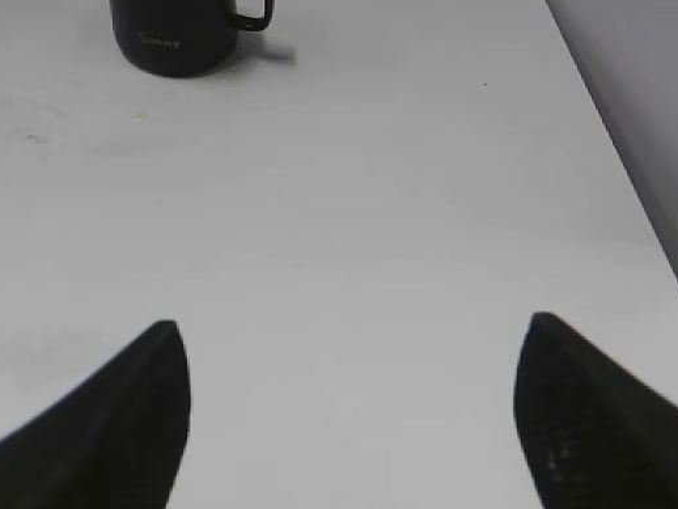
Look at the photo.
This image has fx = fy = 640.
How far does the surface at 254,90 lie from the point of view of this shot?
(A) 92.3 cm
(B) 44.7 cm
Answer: (B) 44.7 cm
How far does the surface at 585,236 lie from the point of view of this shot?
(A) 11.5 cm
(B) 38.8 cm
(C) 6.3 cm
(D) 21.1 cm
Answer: (B) 38.8 cm
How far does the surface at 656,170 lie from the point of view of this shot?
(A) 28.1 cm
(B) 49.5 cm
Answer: (B) 49.5 cm
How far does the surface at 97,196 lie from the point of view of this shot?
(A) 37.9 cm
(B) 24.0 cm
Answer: (A) 37.9 cm
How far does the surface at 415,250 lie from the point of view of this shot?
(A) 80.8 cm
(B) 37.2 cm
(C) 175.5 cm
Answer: (B) 37.2 cm
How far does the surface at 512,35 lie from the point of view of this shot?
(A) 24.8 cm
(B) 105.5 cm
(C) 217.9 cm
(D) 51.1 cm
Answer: (D) 51.1 cm
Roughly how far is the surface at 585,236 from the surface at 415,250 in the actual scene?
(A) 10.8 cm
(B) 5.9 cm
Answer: (A) 10.8 cm
